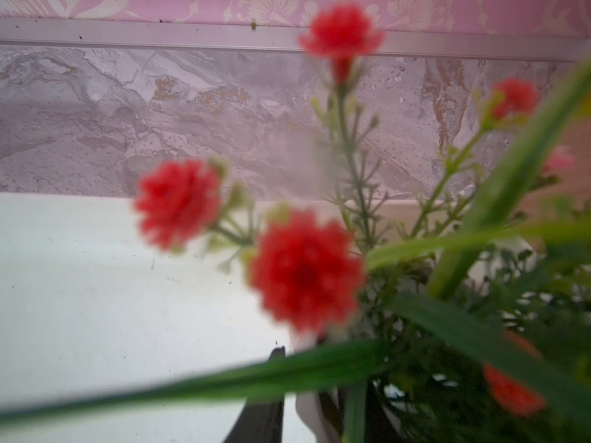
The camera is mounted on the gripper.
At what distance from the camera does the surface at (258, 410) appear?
6.6 centimeters.
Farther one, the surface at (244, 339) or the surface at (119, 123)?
The surface at (119, 123).
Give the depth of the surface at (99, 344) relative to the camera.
16.7 centimeters.
